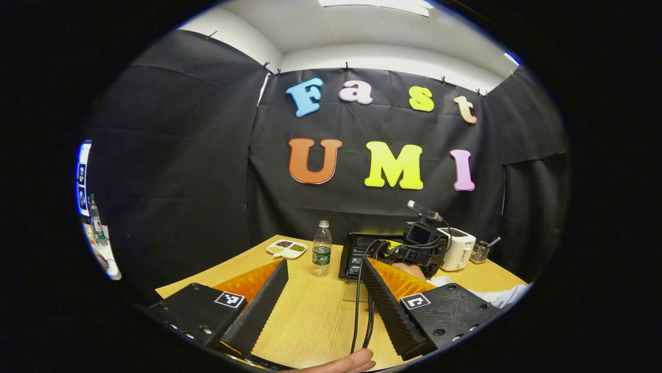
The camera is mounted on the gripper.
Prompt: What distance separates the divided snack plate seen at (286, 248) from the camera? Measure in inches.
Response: Approx. 24.3 inches

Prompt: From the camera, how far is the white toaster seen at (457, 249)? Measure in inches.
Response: Approx. 16.0 inches

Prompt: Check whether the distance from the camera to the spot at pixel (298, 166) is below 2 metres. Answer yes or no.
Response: Yes

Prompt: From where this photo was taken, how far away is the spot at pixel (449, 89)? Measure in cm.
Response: Approx. 81.2 centimetres

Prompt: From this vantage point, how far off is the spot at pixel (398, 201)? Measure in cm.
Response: Approx. 84.4 centimetres

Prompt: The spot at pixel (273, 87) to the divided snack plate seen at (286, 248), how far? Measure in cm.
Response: Approx. 119.5 centimetres

